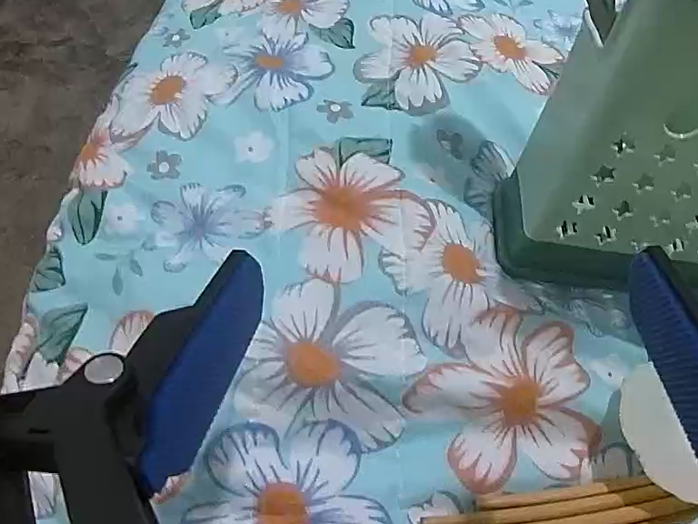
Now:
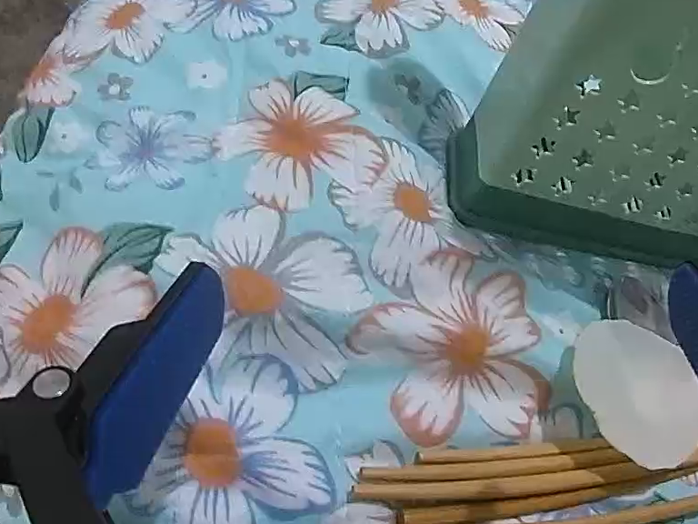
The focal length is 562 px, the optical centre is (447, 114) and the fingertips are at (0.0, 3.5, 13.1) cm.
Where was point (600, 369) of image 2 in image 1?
[645, 411]
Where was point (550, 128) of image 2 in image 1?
[589, 186]
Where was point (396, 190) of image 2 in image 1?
[444, 253]
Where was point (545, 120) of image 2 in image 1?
[584, 180]
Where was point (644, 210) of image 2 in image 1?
[687, 249]
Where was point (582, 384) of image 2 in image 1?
[625, 425]
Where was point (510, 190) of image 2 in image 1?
[555, 243]
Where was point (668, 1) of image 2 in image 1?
[696, 59]
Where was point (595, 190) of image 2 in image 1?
[638, 236]
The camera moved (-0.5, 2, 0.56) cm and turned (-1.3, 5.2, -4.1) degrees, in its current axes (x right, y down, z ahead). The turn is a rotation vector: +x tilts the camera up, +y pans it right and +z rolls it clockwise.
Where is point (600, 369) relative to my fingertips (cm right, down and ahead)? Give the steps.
In image 1: (645, 411)
Lens distortion: too large to triangulate
Estimated depth ≈ 17.8 cm
Right of the camera ≈ 5.4 cm
Down from the camera ≈ 9.0 cm
From the fingertips = (right, down, depth) − fingertips = (5.4, 9.0, 17.8) − (0.0, 3.5, 13.1) = (5.4, 5.5, 4.7) cm
Between the fingers? no
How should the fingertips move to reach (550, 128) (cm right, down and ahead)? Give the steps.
In image 1: (589, 186)
Lens distortion: small
Corrected for the turn = (589, 186) rotated by (1.3, -5.2, 4.1) degrees = (531, 180)
Disparity in y = 180 − 128 = 52 px
Pixels from centre = 180 − 114 = 66 px
Depth = (focal length × move down − pixels from centre × move ahead) ÷ disparity = (562 × 2 − 66 × 0.56) ÷ 52 = (1124 − 36.96) ÷ 52 = 1087.04 ÷ 52 = 20.9 cm
Right of the camera = (x − centre x) × depth ÷ focal length = (550 − 447) × 20.9 ÷ 562 = 3.8 cm
Down from the camera = (y − centre y) × depth ÷ focal length = (128 − 114) × 20.9 ÷ 562 = 0.5 cm
From the fingertips = (right, down, depth) − fingertips = (3.8, 0.5, 20.9) − (0.0, 3.5, 13.1) = (3.8, -3.0, 7.8) cm
Between the fingers? no
